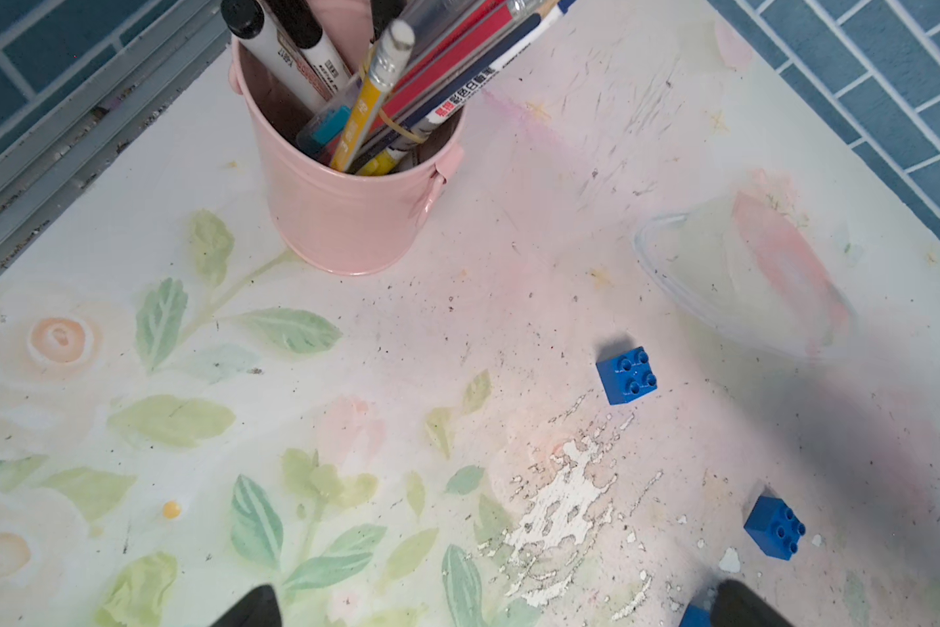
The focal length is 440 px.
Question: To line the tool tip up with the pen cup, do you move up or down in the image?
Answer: Up

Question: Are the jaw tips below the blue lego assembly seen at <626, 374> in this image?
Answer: Yes

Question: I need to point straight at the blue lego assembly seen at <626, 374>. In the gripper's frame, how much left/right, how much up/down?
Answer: 9.3 cm to the right / 7.8 cm down

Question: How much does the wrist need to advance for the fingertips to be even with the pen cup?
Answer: Around 15.1 cm

